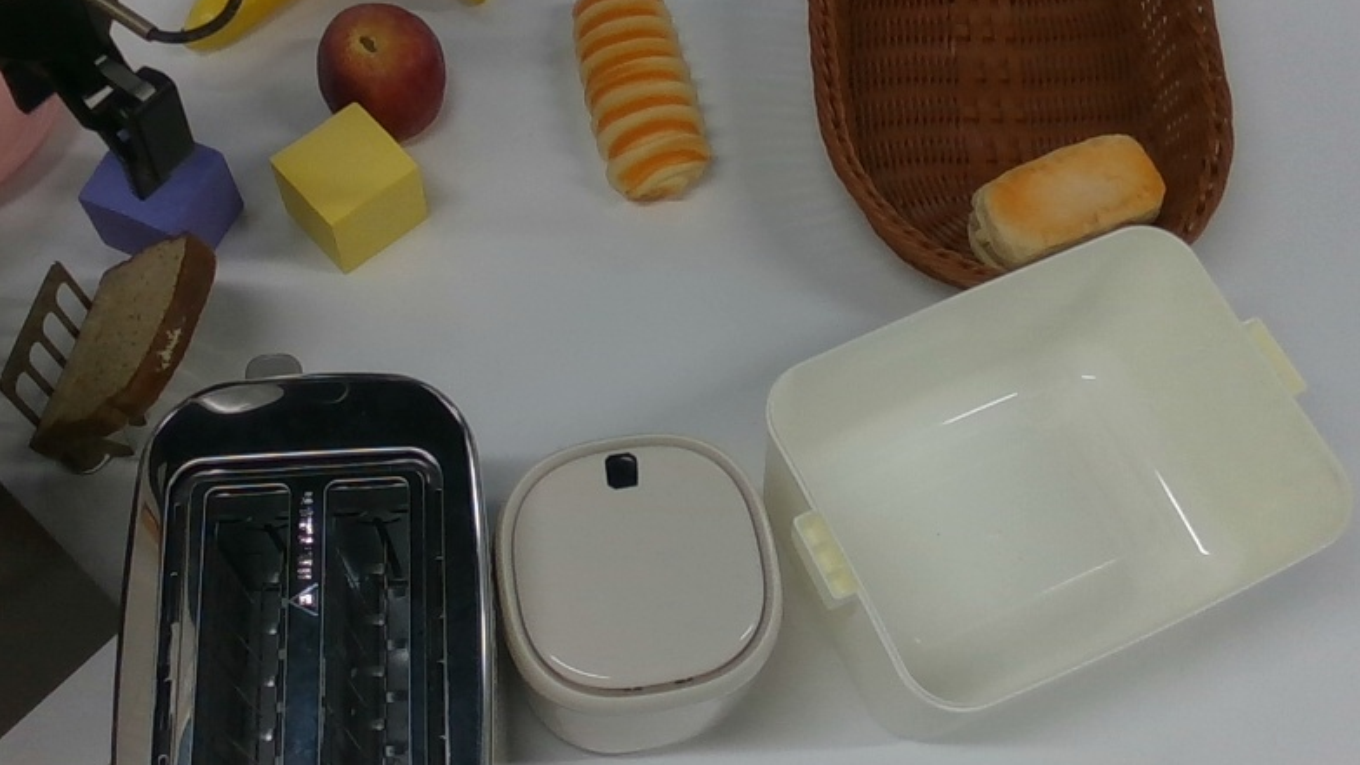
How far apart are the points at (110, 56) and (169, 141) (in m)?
0.054
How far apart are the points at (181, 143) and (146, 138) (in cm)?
3.0
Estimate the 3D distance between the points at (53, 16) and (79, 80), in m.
0.057
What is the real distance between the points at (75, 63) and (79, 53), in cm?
1.2
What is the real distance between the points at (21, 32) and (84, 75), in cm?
4.5
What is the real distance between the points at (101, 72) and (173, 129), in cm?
4.3
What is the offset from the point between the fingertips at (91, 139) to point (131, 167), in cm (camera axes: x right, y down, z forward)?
3.4, 2.0, -4.0
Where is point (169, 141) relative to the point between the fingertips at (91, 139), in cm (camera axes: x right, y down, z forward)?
6.0, 0.9, -5.8
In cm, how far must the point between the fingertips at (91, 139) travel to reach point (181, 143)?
9.0
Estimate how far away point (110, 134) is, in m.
0.765
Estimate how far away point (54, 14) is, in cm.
68.5
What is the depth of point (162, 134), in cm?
75.1
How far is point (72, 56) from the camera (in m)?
0.713
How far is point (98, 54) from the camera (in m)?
0.725
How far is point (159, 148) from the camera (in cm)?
77.1
